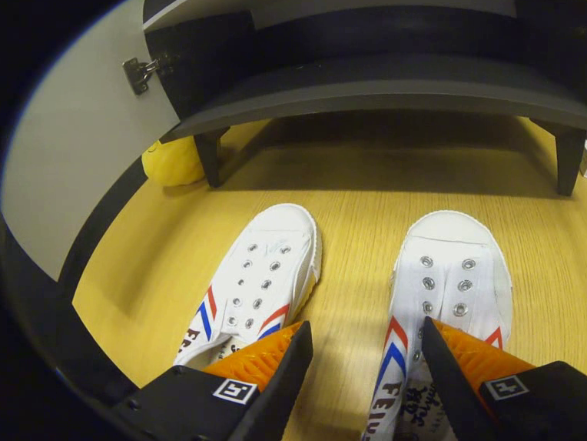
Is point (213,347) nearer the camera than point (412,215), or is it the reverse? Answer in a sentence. Between point (213,347) and point (412,215), the one more in the foreground is point (213,347).
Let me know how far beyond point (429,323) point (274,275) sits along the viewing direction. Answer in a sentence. The depth gap between point (429,323) and the farther point (274,275) is 0.06 metres.
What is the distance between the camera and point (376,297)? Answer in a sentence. The depth at point (376,297) is 0.17 metres.
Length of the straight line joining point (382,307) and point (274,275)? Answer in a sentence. Point (382,307) and point (274,275) sit about 0.08 metres from each other.
